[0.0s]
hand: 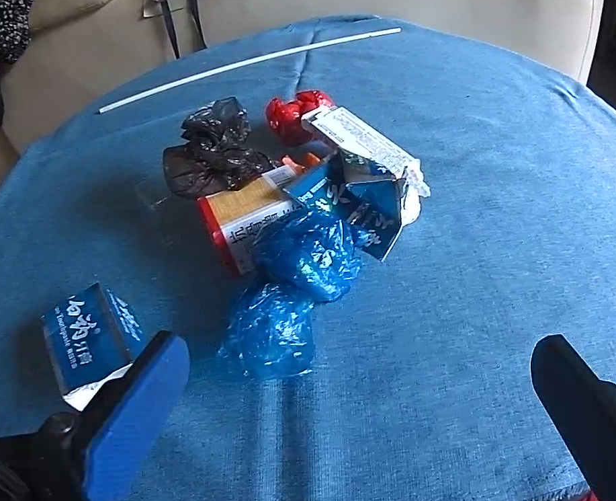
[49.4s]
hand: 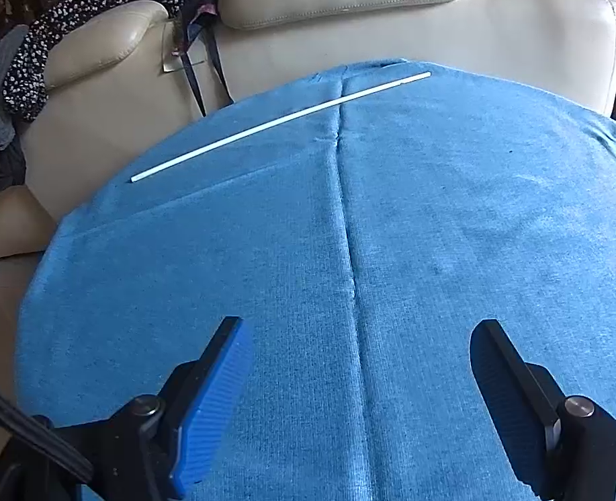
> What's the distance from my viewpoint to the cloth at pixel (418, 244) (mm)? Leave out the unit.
401
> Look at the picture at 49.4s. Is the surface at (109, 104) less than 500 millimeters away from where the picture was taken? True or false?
false
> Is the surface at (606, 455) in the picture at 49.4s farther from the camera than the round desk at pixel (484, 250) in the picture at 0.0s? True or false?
false
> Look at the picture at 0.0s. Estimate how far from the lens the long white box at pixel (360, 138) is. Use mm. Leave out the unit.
380
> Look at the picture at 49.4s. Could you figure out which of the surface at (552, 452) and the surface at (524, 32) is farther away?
surface at (524, 32)
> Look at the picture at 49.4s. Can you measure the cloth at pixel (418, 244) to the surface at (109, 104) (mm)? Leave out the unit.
843
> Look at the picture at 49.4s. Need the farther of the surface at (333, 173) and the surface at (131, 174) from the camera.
surface at (131, 174)
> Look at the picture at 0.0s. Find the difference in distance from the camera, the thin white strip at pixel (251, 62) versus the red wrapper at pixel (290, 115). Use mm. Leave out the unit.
240
